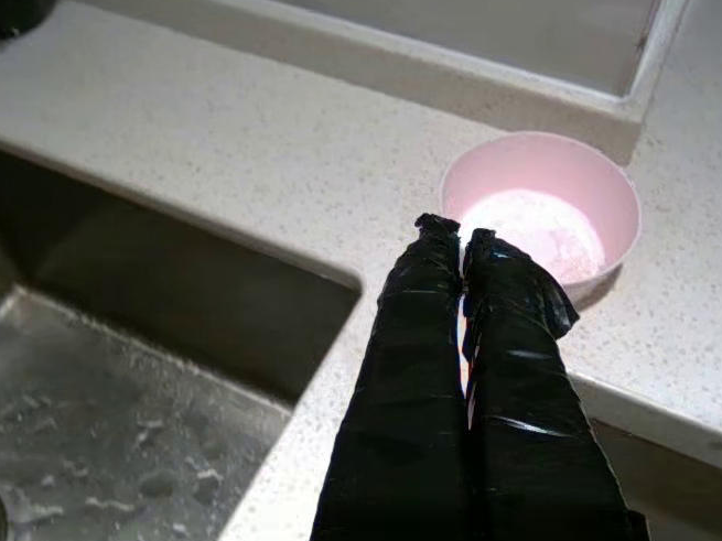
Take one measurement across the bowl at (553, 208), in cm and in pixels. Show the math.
Physical span ≈ 12.2 cm
Endpoints: (462, 155), (629, 252)
Span in the image = √((629 - 462)² + (252 - 155)²) = 193 px
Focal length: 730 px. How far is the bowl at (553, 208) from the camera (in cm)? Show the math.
Depth = focal length · physical span / span in the image = 730 · 12.2 / 193 = 46.1 cm
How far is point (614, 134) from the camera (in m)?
0.49
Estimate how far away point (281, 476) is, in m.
0.40
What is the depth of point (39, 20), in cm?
59.7
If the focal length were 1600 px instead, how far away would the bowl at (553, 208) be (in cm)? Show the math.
Depth = focal length · physical span / span in the image = 1600 · 12.2 / 193 = 101.1 cm
